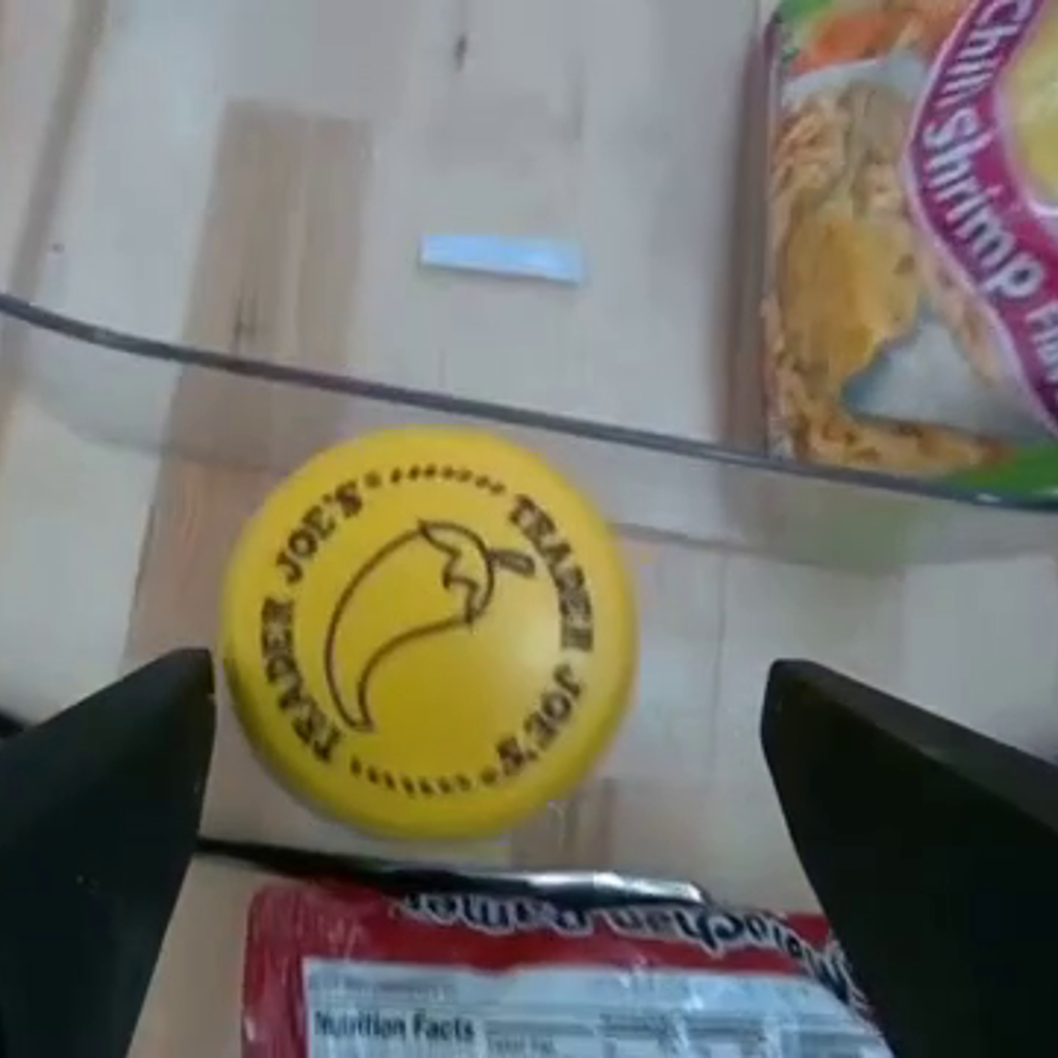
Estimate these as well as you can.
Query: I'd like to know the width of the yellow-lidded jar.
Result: 4.7cm
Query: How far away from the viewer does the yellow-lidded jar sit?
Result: 10.7cm
